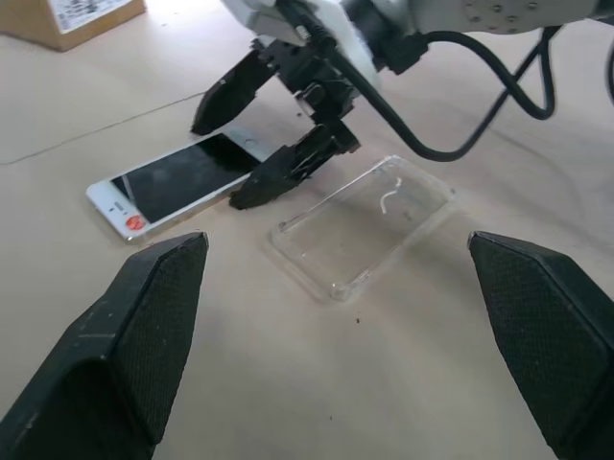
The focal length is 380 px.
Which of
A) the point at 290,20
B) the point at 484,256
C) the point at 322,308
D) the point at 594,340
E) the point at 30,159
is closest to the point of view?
the point at 594,340

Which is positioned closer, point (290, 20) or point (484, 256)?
point (484, 256)

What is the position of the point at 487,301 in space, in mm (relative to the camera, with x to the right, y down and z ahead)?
(45, 17, 93)

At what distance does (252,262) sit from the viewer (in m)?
0.226

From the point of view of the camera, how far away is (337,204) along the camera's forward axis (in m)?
0.261

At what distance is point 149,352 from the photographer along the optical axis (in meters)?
0.065

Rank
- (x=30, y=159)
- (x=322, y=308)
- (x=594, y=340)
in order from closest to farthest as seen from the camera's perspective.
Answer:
(x=594, y=340) < (x=322, y=308) < (x=30, y=159)

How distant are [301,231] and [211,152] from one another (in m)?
0.097

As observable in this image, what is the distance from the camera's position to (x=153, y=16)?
1.524ft

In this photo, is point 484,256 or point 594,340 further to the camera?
point 484,256

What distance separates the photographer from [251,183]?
24.6 cm

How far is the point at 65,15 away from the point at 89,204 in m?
0.273

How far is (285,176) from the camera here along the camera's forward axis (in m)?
0.243

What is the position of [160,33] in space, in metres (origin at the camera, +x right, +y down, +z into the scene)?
(-0.170, -0.230, 0.433)

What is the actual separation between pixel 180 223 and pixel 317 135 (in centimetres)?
10.3

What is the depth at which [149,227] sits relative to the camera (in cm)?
23.3

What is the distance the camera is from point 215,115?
0.294 metres

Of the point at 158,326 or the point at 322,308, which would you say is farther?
the point at 322,308

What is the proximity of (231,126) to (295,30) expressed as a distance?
14.0cm

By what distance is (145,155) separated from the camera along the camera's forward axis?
0.921 feet

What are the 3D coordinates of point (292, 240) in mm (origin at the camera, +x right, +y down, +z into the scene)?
(-9, 6, 238)

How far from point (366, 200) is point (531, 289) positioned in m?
0.194
